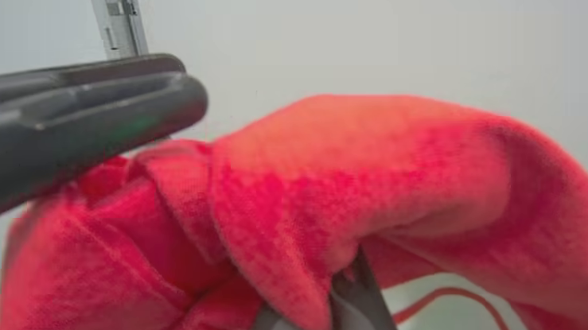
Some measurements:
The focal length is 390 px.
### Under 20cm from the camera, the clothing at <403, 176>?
yep

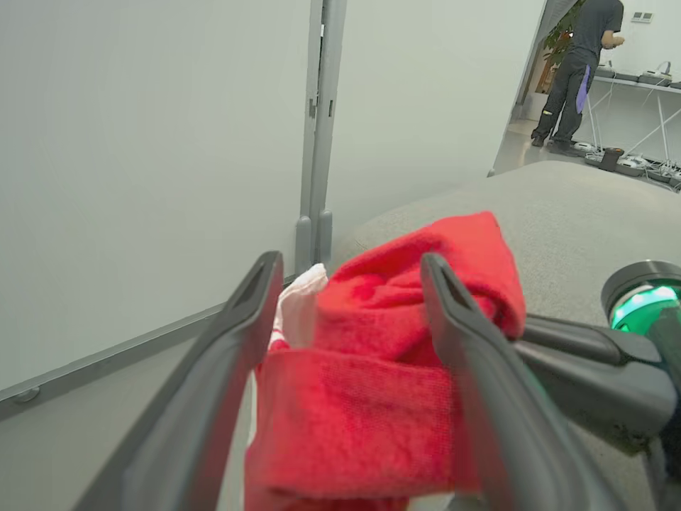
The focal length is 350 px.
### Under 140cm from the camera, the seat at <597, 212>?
yep

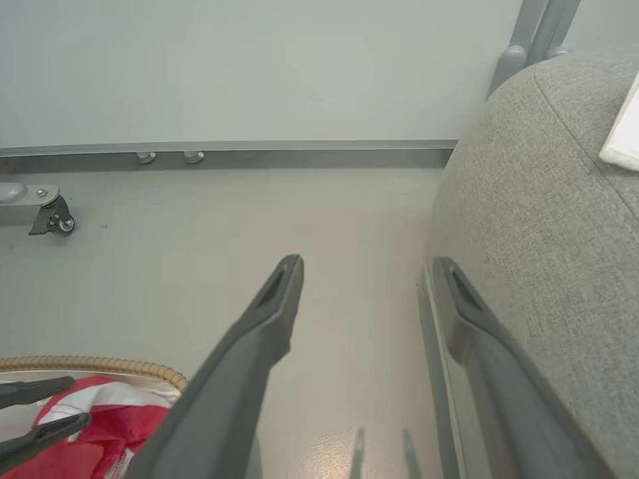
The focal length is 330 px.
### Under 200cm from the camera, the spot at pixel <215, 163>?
yep

